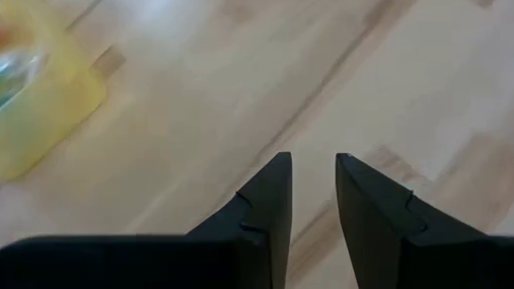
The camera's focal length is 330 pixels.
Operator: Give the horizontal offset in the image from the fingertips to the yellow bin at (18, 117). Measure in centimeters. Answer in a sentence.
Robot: That's 18.3 centimetres left.
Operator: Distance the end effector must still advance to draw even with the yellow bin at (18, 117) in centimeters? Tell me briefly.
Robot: Roughly 10.0 centimetres ahead of the tips.
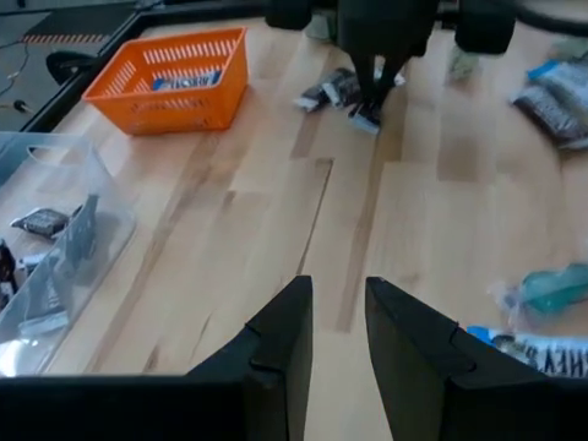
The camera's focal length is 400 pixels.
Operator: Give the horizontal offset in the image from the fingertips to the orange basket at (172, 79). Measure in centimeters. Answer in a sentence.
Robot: That's 16.8 centimetres left.
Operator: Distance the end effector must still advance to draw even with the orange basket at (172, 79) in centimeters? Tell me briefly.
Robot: Roughly 40.1 centimetres ahead of the tips.
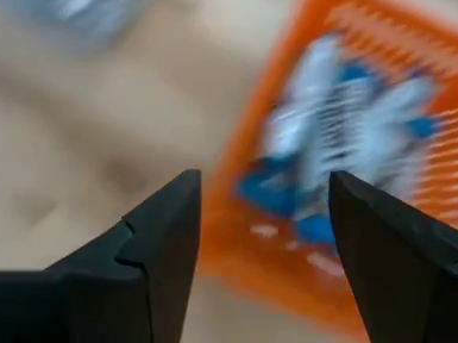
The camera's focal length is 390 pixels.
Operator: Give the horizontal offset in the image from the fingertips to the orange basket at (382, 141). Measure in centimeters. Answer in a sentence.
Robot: That's 6.3 centimetres right.
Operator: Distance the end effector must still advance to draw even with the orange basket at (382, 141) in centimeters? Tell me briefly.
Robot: Roughly 8.6 centimetres ahead of the tips.
